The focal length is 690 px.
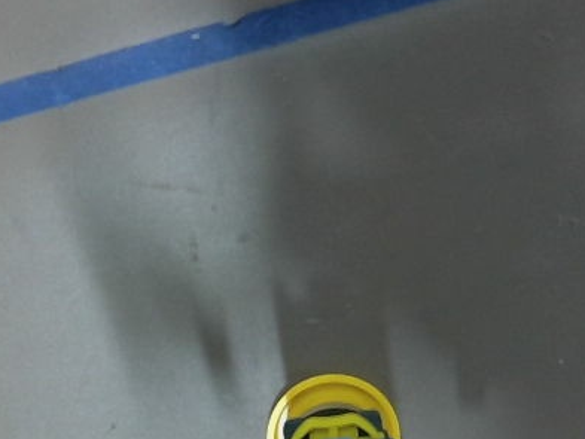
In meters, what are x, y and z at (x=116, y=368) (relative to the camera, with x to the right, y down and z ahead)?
(-0.052, 0.044, 0.202)

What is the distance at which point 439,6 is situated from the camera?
0.191 metres

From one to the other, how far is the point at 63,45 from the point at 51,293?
0.228 feet

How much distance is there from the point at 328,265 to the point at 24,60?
0.331 feet

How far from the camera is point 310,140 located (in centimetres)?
19.5

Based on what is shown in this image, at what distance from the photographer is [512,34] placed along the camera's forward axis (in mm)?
192

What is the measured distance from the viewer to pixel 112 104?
7.62 inches

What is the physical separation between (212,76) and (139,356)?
8.3 centimetres

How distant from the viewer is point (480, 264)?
0.651ft

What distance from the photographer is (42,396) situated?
0.203 metres

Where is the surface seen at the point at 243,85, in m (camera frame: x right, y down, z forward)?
(-0.014, -0.037, 0.193)

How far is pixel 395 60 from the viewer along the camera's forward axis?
192mm

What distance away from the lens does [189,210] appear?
19.7 cm

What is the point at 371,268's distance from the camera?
199 millimetres

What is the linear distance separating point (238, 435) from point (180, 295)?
4.6 centimetres

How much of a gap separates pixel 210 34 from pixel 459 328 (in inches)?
4.28

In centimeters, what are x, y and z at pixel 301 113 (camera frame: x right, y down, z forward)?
(0.2, -2.9, 19.4)

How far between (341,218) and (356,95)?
3.4cm
